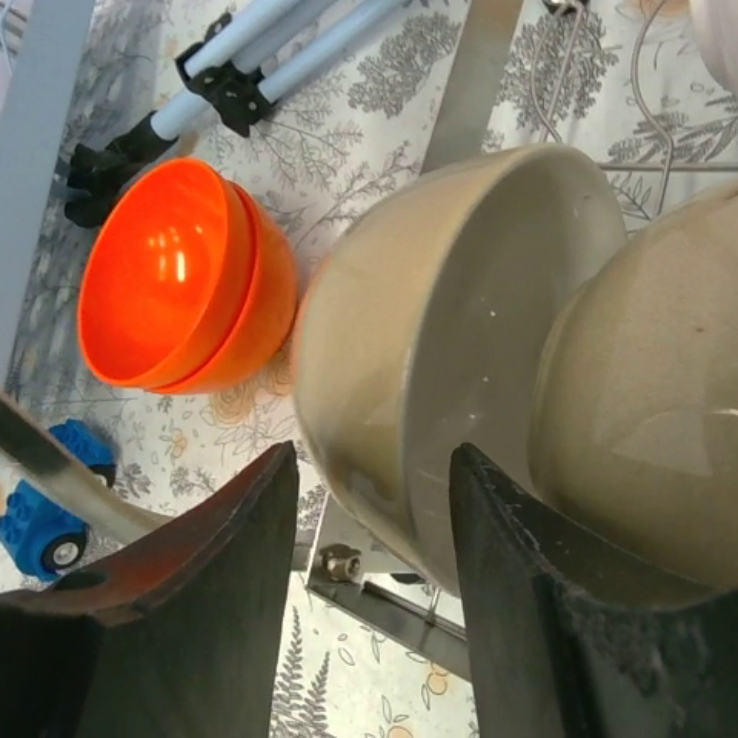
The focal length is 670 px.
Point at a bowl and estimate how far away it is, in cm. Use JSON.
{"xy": [411, 342], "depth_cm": 12.6}
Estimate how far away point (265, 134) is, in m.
0.412
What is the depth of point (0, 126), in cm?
39.1
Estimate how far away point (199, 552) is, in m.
0.085
